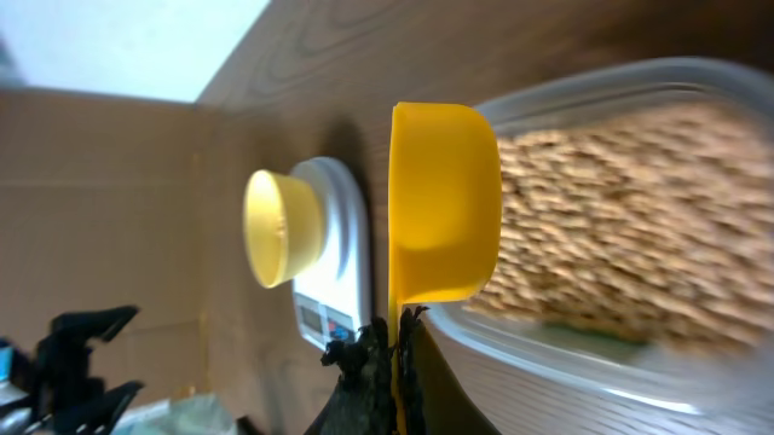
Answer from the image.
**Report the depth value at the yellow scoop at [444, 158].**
10.2 centimetres

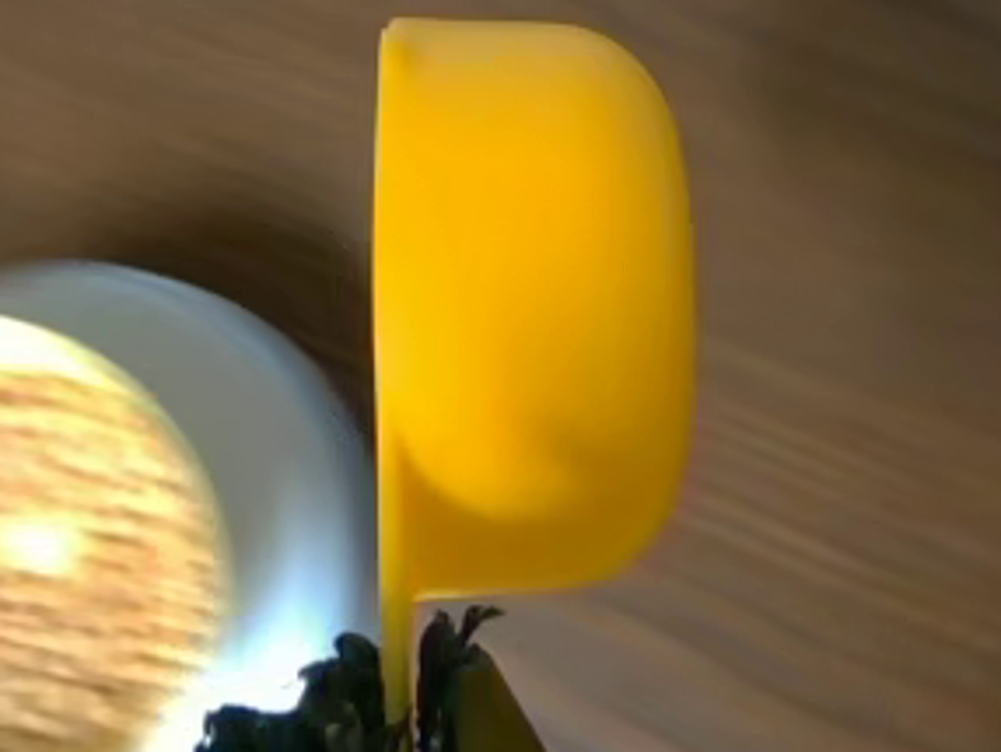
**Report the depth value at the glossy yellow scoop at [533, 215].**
10.2 centimetres

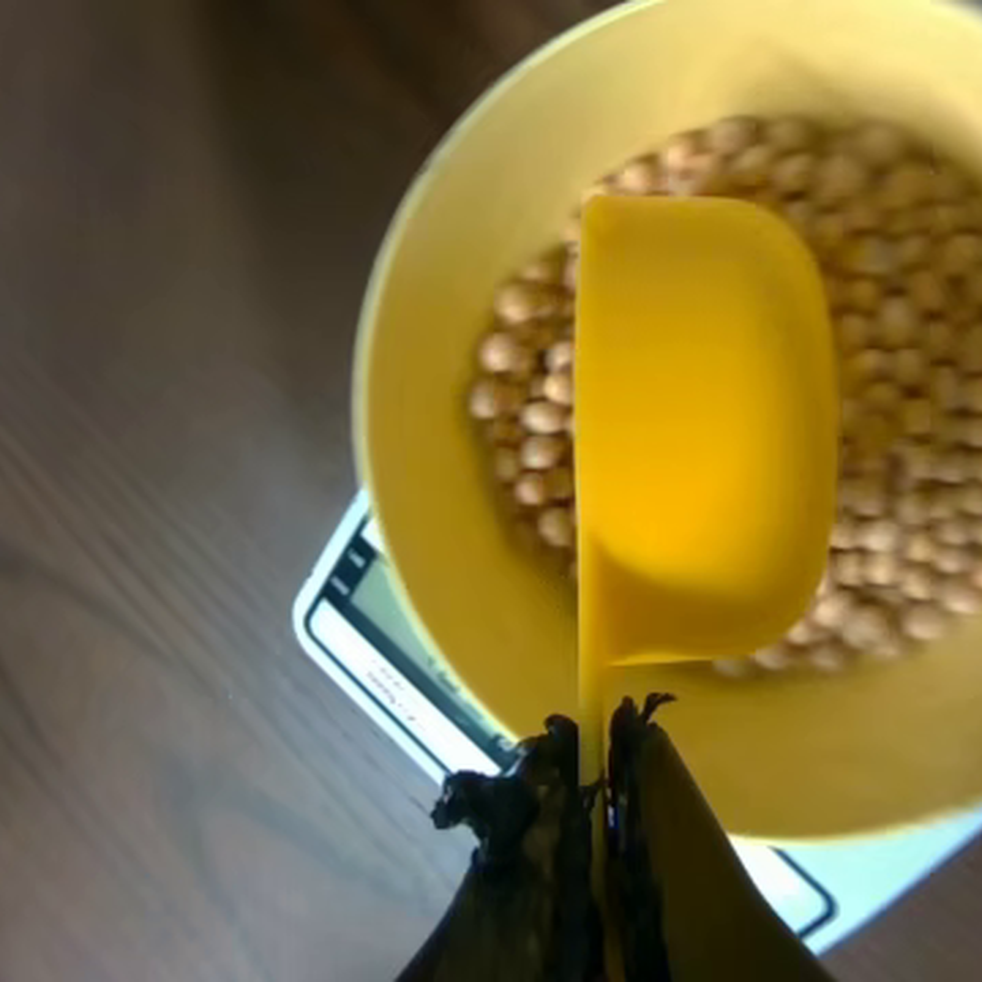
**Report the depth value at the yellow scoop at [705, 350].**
10.2 centimetres

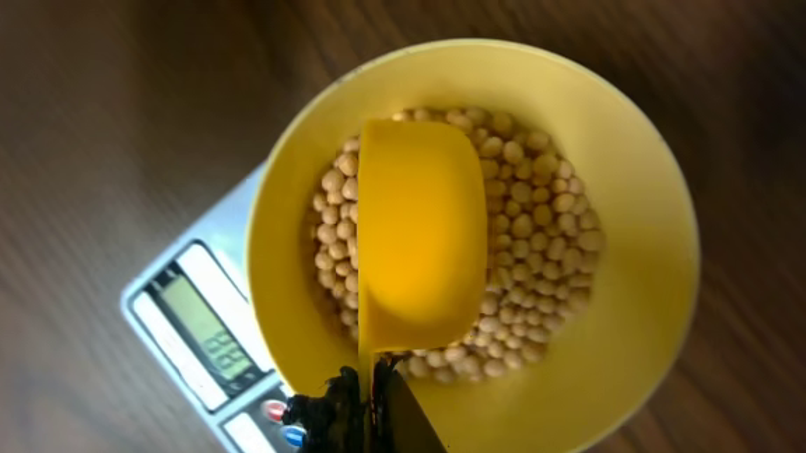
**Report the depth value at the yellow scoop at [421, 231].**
9.9 centimetres

